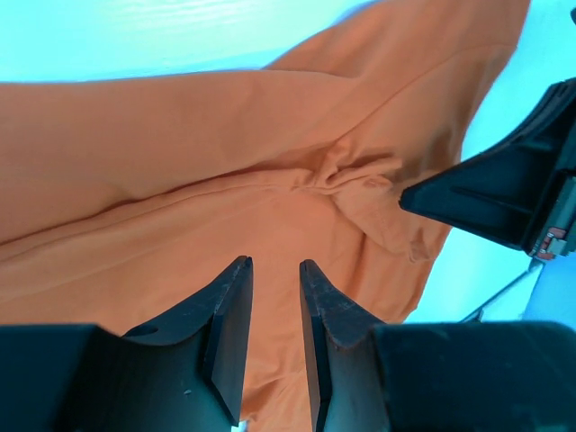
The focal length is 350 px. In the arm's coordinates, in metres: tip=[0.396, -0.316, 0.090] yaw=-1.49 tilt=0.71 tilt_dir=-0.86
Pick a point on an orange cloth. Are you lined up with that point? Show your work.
Orange cloth: pixel (139, 184)
Going straight down, the gripper lands at: (218, 209)
Error right in the picture ≈ -0.036 m
Error up in the picture ≈ 0.021 m
Picture right, in the arm's axes = (cos(yaw), sin(yaw)) = (cos(-1.49), sin(-1.49)) = (0.081, -0.997)
Picture up, in the arm's axes = (-sin(yaw), cos(yaw)) = (0.997, 0.081)
Move = error right · picture right + error up · picture up = -0.036 · (0.081, -0.997) + 0.021 · (0.997, 0.081) = (0.018, 0.038) m
New position = tip + move = (0.396, -0.316) + (0.018, 0.038) = (0.414, -0.278) m
Length of the move = √(0.018² + 0.038²) = 0.042 m
Lined up (within 0.02 m)? 0.042 ≥ 0.02, so no
